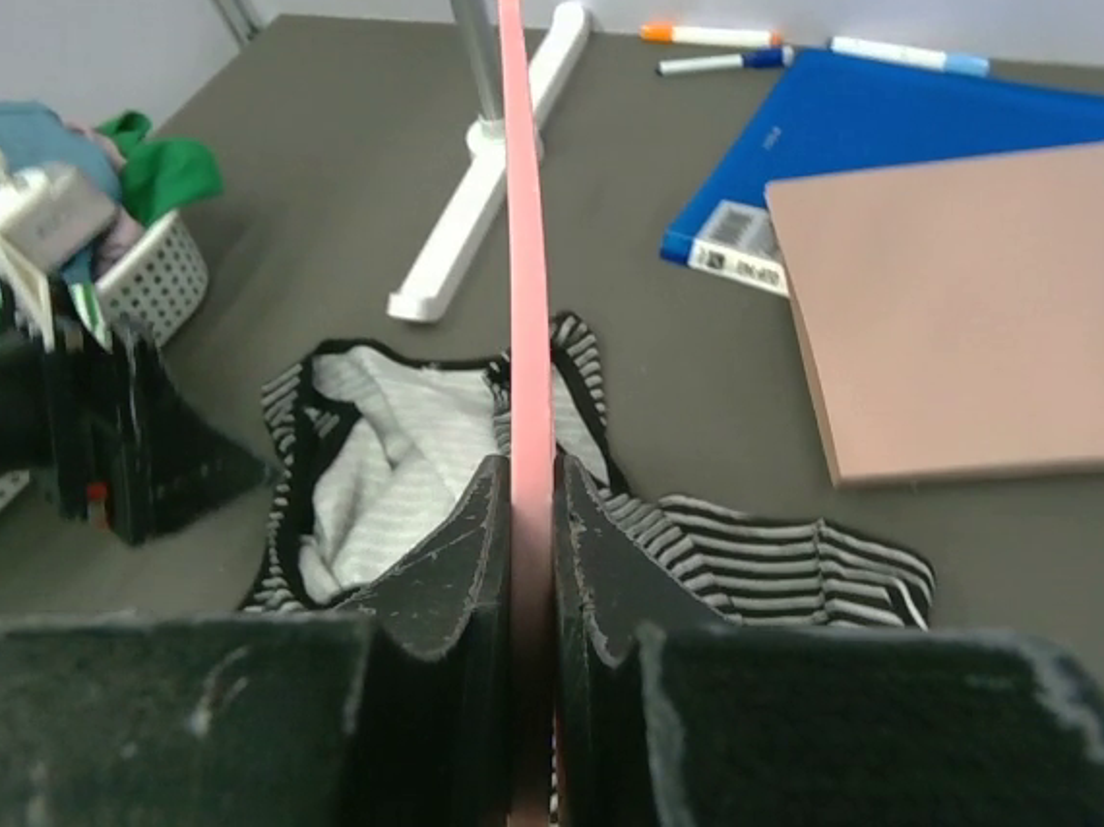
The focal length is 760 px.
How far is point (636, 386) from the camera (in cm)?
46.5
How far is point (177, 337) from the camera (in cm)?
57.9
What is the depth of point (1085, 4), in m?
0.52
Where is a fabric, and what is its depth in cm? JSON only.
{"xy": [165, 173], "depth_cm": 53.9}
